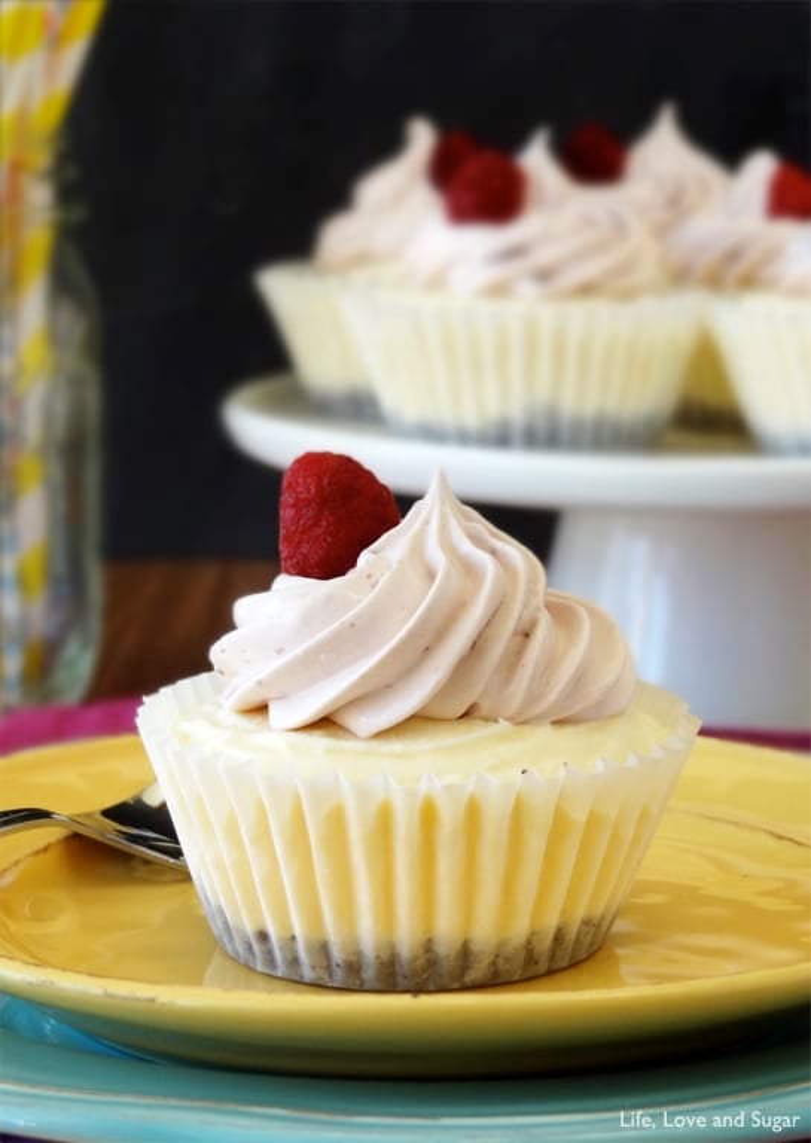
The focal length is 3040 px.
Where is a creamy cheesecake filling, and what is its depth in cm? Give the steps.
Pixel: (427, 741)
Endpoints: (177, 741), (659, 741)
Apparent size = 659 - 177 = 482 px
Real size ≈ 6.1 cm
Depth = focal length × real size / apparent size = 3040 × 6.1 / 482 = 38.5 cm
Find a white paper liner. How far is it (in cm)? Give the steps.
Pixel: (406, 859)
Endpoints: (183, 846), (634, 872)
Apparent size = √((634 - 183)² + (872 - 846)²) = 452 px
Real size ≈ 5.8 cm
Depth = focal length × real size / apparent size = 3040 × 5.8 / 452 = 39.0 cm
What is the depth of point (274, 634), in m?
0.396
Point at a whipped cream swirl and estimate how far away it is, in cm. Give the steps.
Pixel: (426, 636)
Endpoints: (215, 645), (619, 633)
Apparent size = √((619 - 215)² + (645 - 633)²) = 404 px
Real size ≈ 5.3 cm
Depth = focal length × real size / apparent size = 3040 × 5.3 / 404 = 39.9 cm
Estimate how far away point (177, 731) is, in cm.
39.8
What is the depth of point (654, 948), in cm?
39.3
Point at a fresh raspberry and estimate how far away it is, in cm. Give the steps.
Pixel: (331, 514)
Endpoints: (296, 575), (357, 462)
Apparent size = √((357 - 296)² + (575 - 462)²) = 128 px
Real size ≈ 1.7 cm
Depth = focal length × real size / apparent size = 3040 × 1.7 / 128 = 40.4 cm
